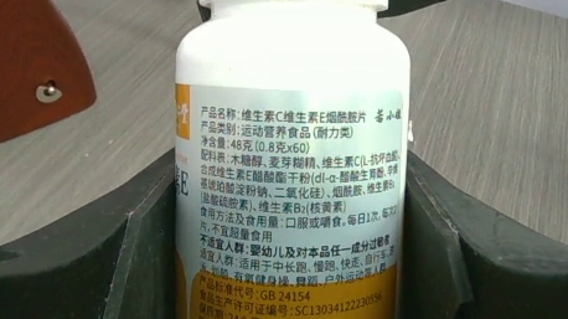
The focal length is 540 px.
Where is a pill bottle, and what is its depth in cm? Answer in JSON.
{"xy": [289, 65], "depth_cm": 9.4}
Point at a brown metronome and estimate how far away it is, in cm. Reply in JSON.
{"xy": [15, 71], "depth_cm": 41.2}
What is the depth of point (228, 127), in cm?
9.6
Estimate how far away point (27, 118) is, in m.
0.436
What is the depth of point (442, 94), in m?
0.519
